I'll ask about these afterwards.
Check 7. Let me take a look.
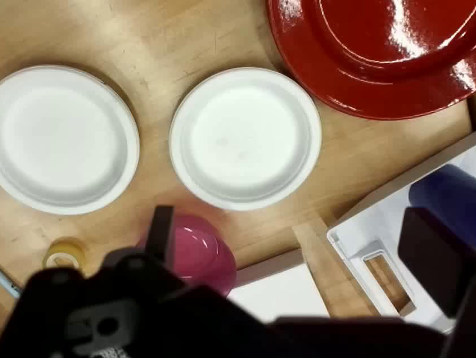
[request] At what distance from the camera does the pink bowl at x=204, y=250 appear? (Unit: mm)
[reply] Approx. 431 mm
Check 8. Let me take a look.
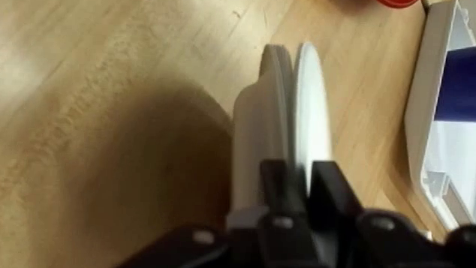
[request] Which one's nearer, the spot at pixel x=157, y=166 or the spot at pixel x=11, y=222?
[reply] The spot at pixel x=11, y=222
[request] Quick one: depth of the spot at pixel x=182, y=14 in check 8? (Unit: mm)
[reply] Approx. 269 mm
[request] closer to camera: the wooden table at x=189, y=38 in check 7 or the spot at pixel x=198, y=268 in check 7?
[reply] The wooden table at x=189, y=38 in check 7
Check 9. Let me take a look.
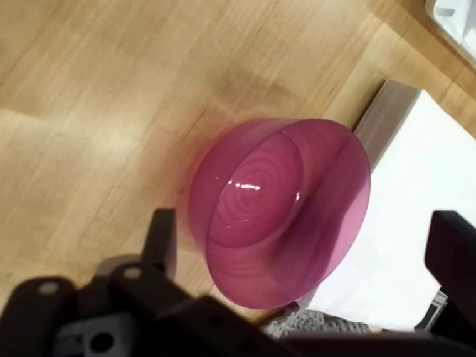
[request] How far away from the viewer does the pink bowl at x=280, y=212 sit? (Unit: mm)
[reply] Approx. 331 mm
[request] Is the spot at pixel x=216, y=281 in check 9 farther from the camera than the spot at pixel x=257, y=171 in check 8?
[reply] Yes
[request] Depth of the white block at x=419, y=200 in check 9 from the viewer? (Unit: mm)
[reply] Approx. 356 mm
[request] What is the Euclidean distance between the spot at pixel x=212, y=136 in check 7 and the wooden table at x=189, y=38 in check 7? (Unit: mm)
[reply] Approx. 97 mm
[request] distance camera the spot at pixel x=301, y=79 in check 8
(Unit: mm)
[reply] Approx. 182 mm
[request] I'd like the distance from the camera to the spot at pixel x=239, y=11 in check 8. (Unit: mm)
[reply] Approx. 305 mm
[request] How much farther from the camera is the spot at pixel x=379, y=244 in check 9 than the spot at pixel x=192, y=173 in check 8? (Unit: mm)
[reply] 78 mm
